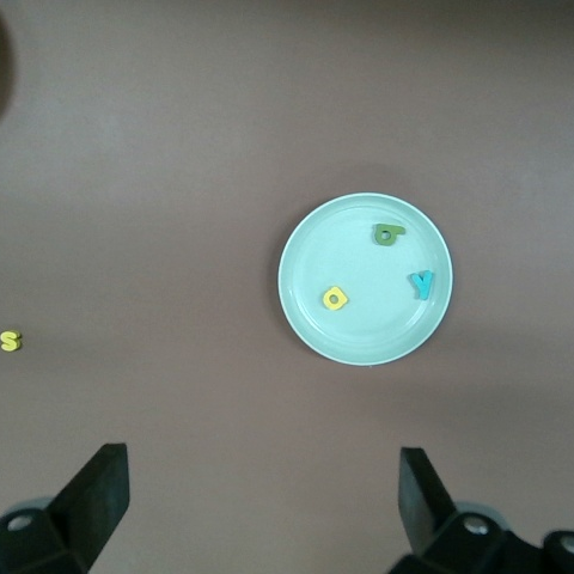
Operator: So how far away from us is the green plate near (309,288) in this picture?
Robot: The camera's distance to the green plate near (309,288) comes out to 0.548 m.
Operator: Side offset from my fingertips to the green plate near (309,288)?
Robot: Taken left-right from the claw, the green plate near (309,288) is located 0.027 m to the right.
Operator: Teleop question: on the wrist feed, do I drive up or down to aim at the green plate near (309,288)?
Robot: The gripper, to aim squarely at the green plate near (309,288), must move in the image up.
